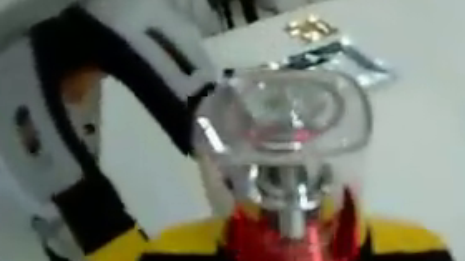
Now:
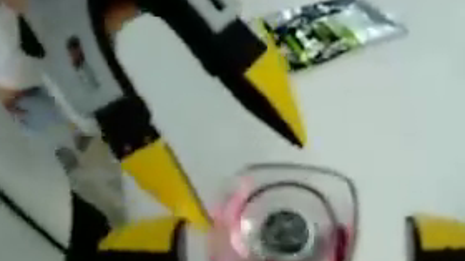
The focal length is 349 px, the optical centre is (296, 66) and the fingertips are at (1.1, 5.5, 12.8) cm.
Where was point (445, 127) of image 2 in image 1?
[444, 174]
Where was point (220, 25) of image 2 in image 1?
[188, 92]
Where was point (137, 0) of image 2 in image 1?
[99, 64]
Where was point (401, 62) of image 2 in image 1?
[394, 110]
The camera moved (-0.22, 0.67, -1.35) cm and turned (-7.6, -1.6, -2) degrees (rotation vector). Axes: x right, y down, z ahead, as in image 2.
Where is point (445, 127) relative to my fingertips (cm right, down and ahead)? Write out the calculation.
Match in image 1: (444, 174)
Lens distortion: too large to triangulate
Depth ≈ 29.1 cm
Right of the camera ≈ 13.5 cm
Down from the camera ≈ 5.5 cm
Offset = (right, down, depth) - fingertips = (13.5, 5.5, 29.1) - (1.1, 5.5, 12.8) = (12.4, 0.0, 16.3) cm
Is that point where the fingertips would close? no
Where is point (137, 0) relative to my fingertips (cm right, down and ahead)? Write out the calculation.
Match in image 1: (99, 64)
Lens distortion: too large to triangulate
Depth ≈ 17.2 cm
Right of the camera ≈ -8.6 cm
Down from the camera ≈ -3.5 cm
Offset = (right, down, depth) - fingertips = (-8.6, -3.5, 17.2) - (1.1, 5.5, 12.8) = (-9.7, -9.0, 4.4) cm
Is that point where the fingertips would close? no
